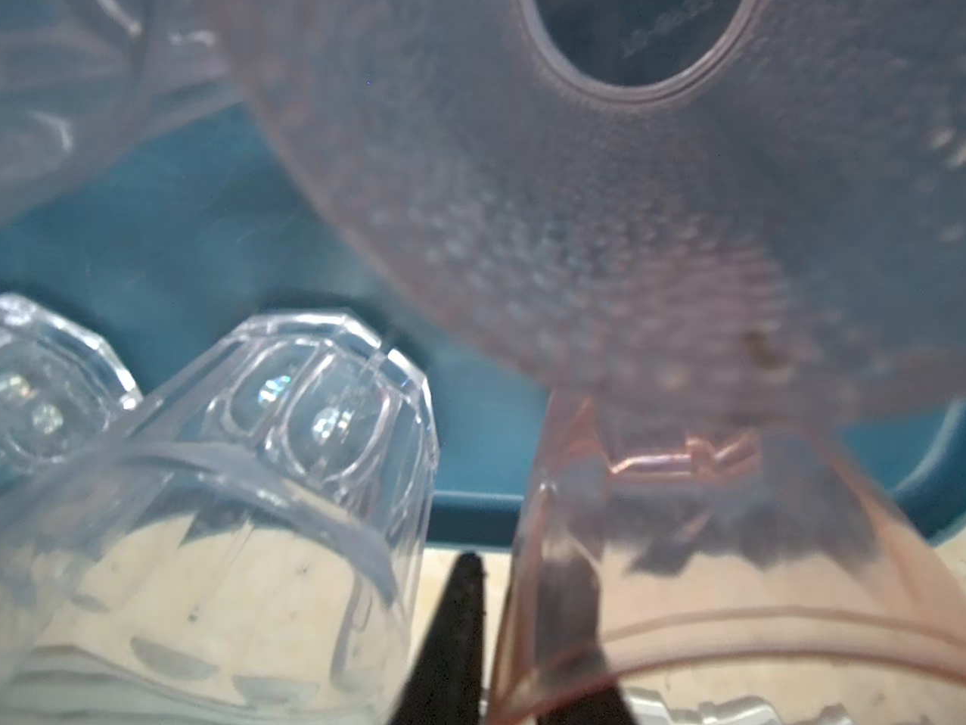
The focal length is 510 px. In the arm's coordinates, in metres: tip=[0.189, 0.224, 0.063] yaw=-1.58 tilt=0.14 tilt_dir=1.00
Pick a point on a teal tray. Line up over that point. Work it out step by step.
Teal tray: pixel (477, 471)
Where the gripper would land: (525, 419)
Error right in the image ≈ -0.015 m
Error up in the image ≈ -0.019 m
Image right, in the arm's axes = (cos(yaw), sin(yaw)) = (cos(-1.58), sin(-1.58)) = (-0.009, -1.000)
Image up, in the arm's axes = (-sin(yaw), cos(yaw)) = (1.000, -0.009)
Move = error right * image right + error up * image up = -0.015 * (-0.009, -1.000) + (-0.019) * (1.000, -0.009) = (-0.019, 0.015) m
New position = tip + move = (0.189, 0.224) + (-0.019, 0.015) = (0.170, 0.239) m
Length of the move = sqrt((-0.019)^2 + 0.015^2) = 0.024 m
Lined up already (within 0.02 m)? 0.024 >= 0.02, so no
